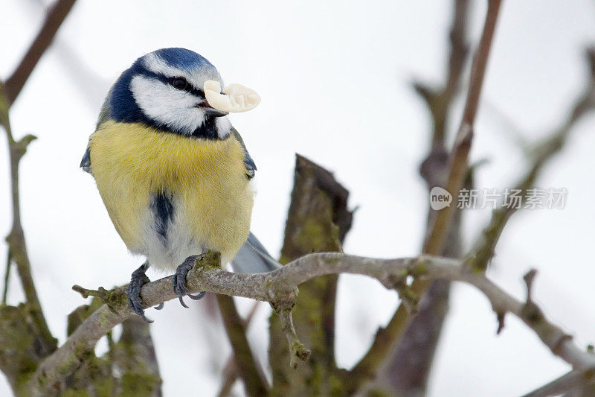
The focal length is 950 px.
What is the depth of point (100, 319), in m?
0.290
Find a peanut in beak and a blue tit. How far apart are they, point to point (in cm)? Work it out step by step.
Peanut in beak: at (230, 97), depth ≈ 28.9 cm
Blue tit: at (174, 171), depth ≈ 30.9 cm
Gap in the image plane ≈ 3.0 cm
Depth gap = 30.9 − 28.9 = 2.0 cm
Total distance = √(gap in the image plane² + depth gap²) = √(3.0² + 2.0²) = 3.6 cm
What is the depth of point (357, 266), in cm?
22.3
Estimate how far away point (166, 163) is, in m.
0.309
